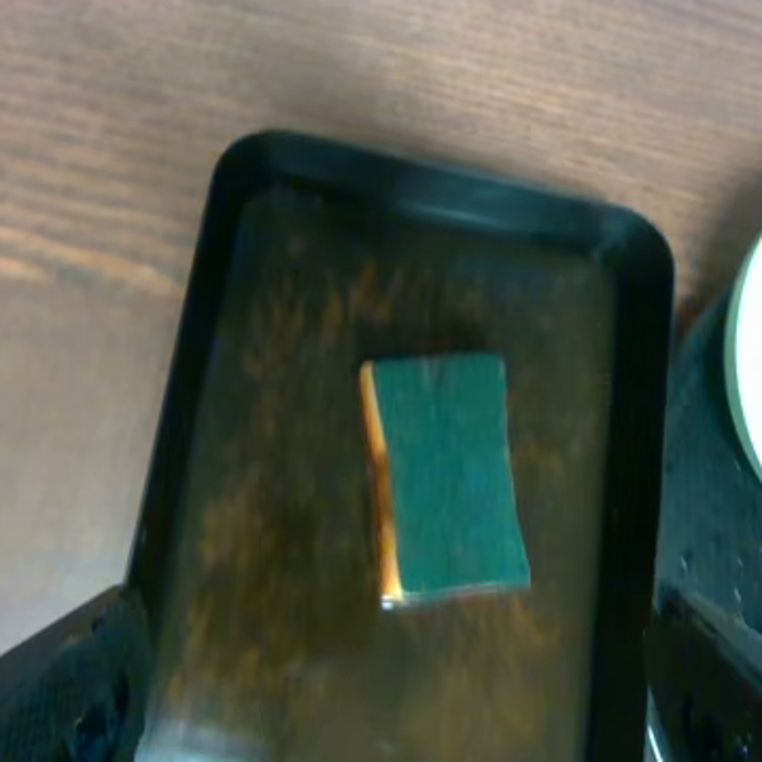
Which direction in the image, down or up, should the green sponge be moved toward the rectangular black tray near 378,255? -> Up.
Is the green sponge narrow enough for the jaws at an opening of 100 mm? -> Yes.
